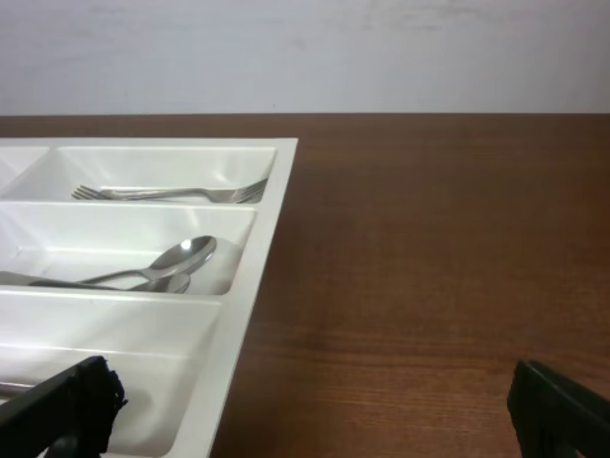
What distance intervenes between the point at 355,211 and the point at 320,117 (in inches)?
9.14

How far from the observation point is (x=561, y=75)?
0.532m

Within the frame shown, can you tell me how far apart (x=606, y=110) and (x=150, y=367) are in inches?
25.03

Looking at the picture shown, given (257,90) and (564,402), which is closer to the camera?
(564,402)

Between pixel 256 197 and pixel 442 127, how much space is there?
284 mm

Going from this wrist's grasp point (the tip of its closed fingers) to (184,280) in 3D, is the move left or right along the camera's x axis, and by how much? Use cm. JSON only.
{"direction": "left", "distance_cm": 8.9}

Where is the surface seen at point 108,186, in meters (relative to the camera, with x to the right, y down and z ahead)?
(-0.216, -0.047, 0.455)

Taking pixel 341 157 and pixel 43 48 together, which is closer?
pixel 341 157

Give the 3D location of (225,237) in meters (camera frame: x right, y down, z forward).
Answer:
(-0.067, 0.007, 0.348)

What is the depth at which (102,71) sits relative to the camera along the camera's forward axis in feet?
1.967

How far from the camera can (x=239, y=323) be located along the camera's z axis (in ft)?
0.794

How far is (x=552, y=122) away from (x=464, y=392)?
441 mm

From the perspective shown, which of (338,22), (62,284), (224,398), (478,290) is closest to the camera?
(224,398)

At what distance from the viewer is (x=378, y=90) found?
572 millimetres

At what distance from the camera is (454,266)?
0.339m

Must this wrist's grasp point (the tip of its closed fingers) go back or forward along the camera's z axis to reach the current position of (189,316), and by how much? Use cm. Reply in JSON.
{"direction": "forward", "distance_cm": 17.0}

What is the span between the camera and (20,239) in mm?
376

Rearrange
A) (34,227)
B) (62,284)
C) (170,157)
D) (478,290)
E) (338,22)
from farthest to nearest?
(338,22), (170,157), (34,227), (62,284), (478,290)

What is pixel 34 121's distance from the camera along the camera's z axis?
63.1cm

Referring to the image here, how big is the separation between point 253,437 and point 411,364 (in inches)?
4.31

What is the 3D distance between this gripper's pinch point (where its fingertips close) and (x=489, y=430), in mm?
193

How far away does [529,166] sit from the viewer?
456 mm

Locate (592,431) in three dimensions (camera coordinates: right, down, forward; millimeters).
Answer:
(47, 33, 67)

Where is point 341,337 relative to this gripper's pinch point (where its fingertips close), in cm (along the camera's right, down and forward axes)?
(2.5, 4.2, 19.5)

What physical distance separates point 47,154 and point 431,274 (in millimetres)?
403

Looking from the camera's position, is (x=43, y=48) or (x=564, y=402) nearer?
(x=564, y=402)

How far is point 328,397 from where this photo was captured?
0.838ft
